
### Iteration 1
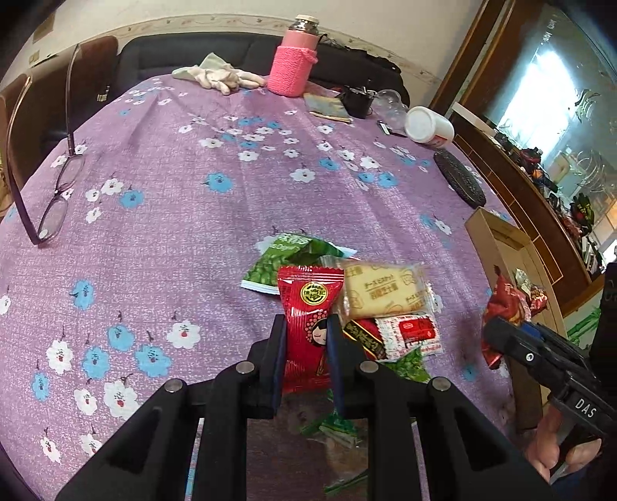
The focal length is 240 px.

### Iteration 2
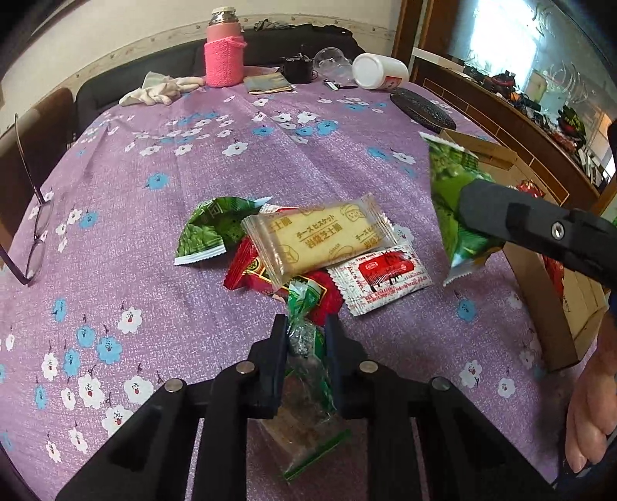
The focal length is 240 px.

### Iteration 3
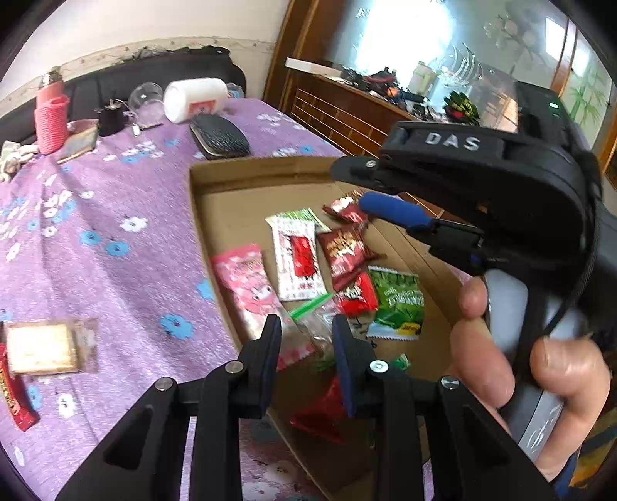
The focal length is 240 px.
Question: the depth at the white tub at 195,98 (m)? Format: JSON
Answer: {"estimate_m": 0.32}

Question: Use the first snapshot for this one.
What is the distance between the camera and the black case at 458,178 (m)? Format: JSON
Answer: {"estimate_m": 0.35}

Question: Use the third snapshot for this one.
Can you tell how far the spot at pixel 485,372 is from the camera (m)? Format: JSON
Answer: {"estimate_m": 0.06}

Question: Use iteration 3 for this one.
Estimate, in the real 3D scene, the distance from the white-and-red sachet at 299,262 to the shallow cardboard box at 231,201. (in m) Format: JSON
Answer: {"estimate_m": 0.11}

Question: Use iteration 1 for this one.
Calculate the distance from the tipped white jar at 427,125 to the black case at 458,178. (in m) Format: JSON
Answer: {"estimate_m": 0.15}

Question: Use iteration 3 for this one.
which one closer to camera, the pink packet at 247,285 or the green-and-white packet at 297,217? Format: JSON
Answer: {"estimate": "pink packet"}

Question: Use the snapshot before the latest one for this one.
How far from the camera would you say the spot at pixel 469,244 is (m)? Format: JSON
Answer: {"estimate_m": 0.07}

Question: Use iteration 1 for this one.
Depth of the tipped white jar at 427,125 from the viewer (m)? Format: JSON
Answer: {"estimate_m": 0.39}

